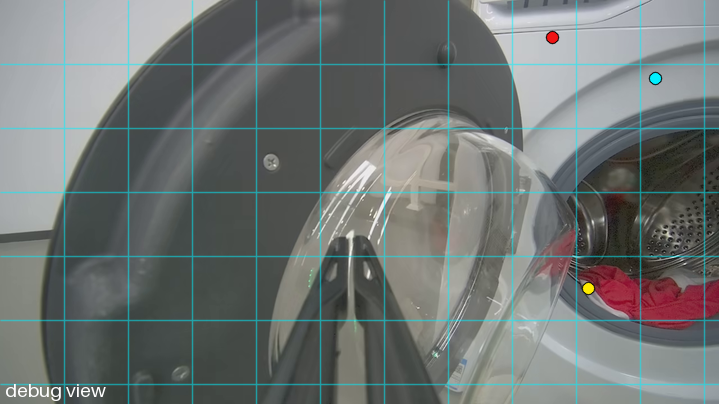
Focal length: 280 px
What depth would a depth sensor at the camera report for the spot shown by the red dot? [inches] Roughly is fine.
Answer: 13 inches
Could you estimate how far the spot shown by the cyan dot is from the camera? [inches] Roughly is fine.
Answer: 12 inches
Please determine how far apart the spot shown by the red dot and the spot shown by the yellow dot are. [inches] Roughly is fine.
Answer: 16 inches
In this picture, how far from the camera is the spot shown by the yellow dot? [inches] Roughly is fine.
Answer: 18 inches
